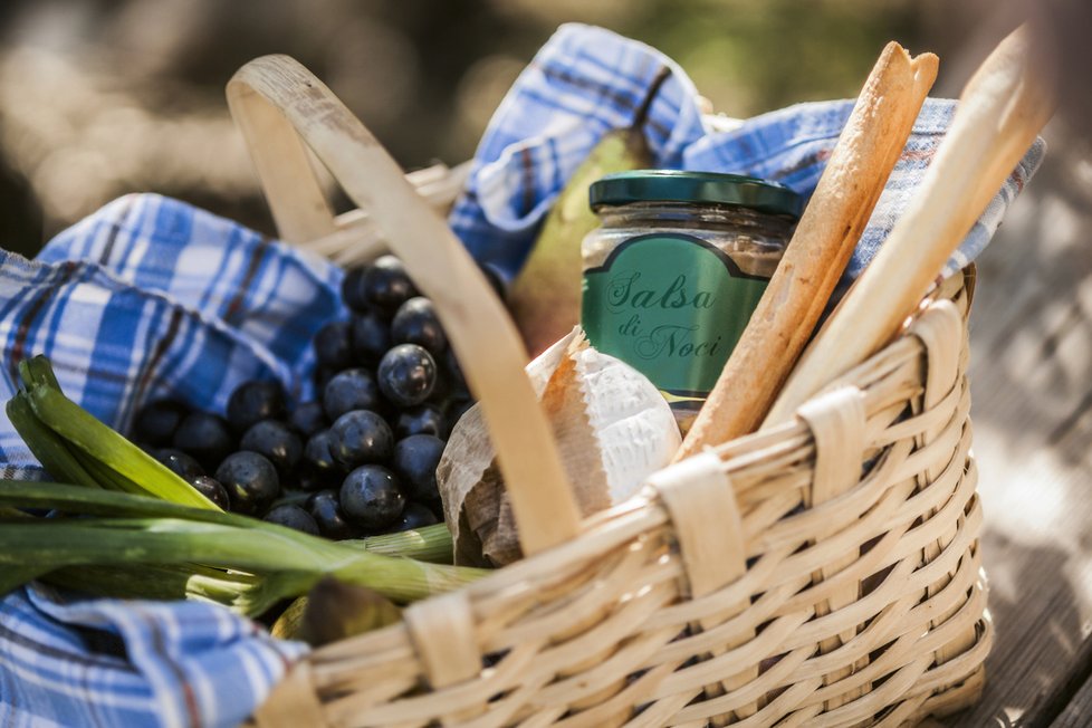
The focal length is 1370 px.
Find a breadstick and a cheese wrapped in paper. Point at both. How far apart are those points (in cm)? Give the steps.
Breadstick: pixel (816, 247), depth ≈ 40.4 cm
Cheese wrapped in paper: pixel (586, 441), depth ≈ 39.8 cm
Offset across the image ≈ 8.9 cm
Depth offset = 40.4 − 39.8 = 0.6 cm
Straight-line distance = √(offset across the image² + depth offset²) = √(8.9² + 0.6²) = 8.9 cm
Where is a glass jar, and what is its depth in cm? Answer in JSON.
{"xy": [681, 273], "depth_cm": 42.6}
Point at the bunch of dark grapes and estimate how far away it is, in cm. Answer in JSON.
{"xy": [337, 430], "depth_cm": 47.8}
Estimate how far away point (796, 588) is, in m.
0.354
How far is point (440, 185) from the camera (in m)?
0.599
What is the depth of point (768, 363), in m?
0.394
